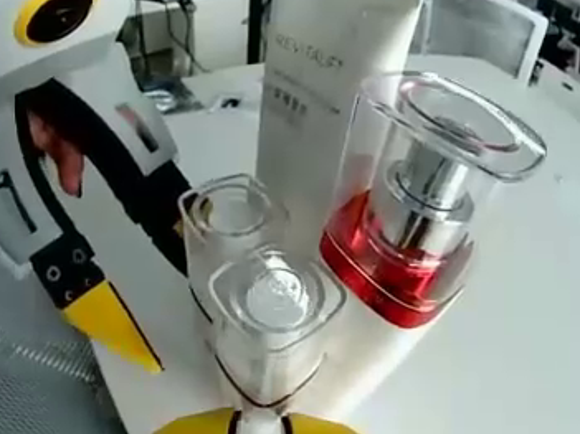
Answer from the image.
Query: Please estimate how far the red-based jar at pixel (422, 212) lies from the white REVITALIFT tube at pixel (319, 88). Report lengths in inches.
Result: 1.8
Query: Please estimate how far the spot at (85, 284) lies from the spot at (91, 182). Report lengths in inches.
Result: 8.5
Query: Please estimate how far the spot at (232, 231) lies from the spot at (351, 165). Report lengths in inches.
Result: 1.5
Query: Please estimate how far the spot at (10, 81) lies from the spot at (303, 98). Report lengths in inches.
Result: 3.9
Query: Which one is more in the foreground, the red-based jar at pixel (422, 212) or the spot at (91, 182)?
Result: red-based jar at pixel (422, 212)
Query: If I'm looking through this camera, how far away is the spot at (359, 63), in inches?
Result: 3.1
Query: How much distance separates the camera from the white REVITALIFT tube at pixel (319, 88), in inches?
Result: 3.7
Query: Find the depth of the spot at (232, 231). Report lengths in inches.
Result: 3.8
